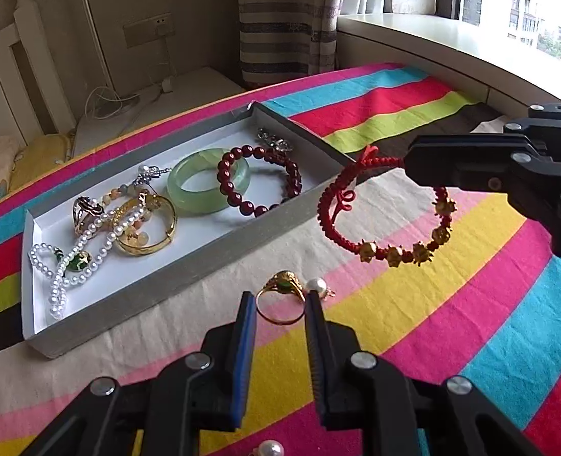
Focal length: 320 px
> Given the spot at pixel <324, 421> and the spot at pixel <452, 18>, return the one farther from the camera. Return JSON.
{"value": "spot at pixel <452, 18>"}
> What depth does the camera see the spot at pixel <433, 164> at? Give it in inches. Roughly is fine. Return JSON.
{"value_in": 4}
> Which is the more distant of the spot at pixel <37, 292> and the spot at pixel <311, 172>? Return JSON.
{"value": "spot at pixel <311, 172>"}
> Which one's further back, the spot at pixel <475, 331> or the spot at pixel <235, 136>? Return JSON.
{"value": "spot at pixel <235, 136>"}
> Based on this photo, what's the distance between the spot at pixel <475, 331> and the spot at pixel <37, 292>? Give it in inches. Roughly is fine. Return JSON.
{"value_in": 13}
